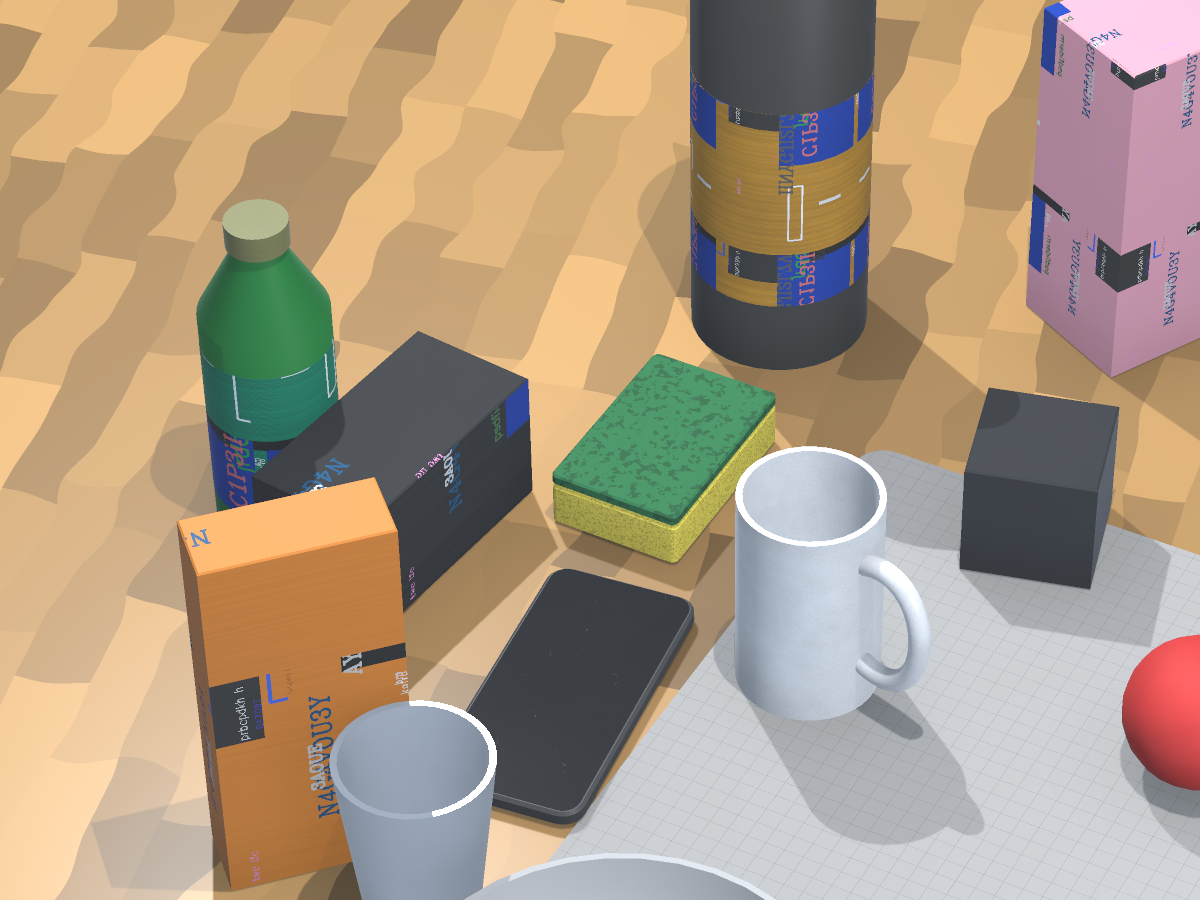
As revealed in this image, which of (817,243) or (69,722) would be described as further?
(817,243)

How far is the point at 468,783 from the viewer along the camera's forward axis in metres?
1.749

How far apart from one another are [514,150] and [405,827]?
58.6 centimetres

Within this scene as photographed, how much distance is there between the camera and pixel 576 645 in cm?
188.4

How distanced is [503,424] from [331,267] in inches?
8.69

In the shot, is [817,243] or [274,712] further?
[817,243]

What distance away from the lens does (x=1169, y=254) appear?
200.6 centimetres

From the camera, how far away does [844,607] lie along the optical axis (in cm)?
181.6

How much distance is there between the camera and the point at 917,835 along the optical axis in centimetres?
180.2

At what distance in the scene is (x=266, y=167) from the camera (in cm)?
217.9

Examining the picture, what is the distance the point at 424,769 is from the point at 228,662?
0.108 metres

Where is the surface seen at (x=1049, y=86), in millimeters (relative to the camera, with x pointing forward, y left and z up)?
(1984, -215, 174)

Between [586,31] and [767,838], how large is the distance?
24.32 inches

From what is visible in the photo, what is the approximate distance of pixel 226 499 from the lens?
1951mm

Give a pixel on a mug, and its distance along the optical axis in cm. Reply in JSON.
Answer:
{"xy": [817, 586], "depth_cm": 180.3}

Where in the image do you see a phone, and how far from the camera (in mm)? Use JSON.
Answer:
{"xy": [574, 688], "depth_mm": 1863}

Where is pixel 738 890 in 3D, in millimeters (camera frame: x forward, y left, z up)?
(1704, -57, -181)

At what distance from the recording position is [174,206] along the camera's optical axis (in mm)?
2155

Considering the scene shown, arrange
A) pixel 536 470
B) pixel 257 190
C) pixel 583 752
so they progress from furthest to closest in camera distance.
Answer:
pixel 257 190
pixel 536 470
pixel 583 752
